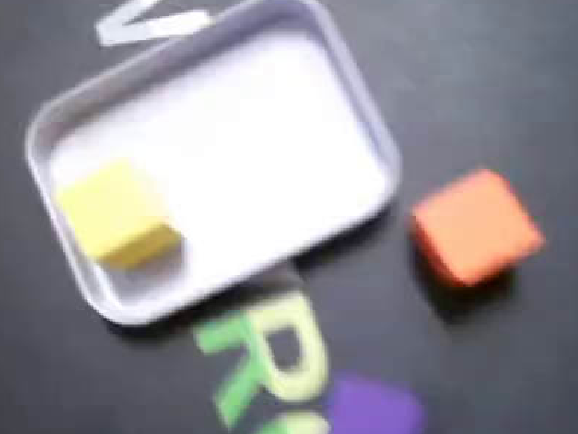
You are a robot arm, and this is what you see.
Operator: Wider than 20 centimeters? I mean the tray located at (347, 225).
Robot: nope
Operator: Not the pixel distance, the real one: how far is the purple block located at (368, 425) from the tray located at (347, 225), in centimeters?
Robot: about 6.7 centimeters
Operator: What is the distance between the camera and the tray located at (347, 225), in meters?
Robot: about 0.178 meters
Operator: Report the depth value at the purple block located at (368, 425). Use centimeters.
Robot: about 16.0 centimeters
